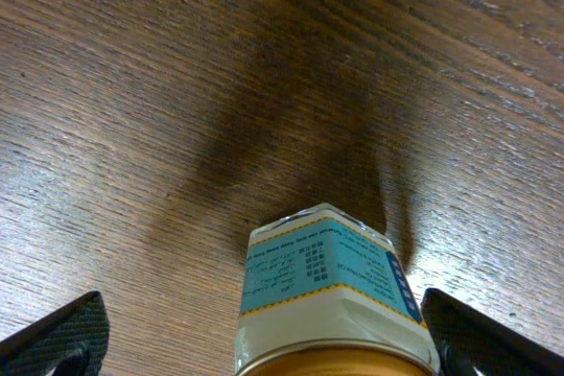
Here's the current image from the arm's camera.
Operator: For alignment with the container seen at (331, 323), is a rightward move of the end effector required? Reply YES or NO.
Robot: YES
